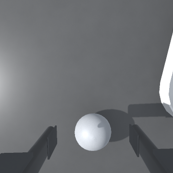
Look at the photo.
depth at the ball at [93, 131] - 19 cm.
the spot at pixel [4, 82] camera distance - 23 cm.
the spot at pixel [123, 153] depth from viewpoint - 23 cm.
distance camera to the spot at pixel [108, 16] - 22 cm.
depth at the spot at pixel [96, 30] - 22 cm.
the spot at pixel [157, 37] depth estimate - 22 cm.
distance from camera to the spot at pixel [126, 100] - 23 cm.
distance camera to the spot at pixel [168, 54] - 22 cm.
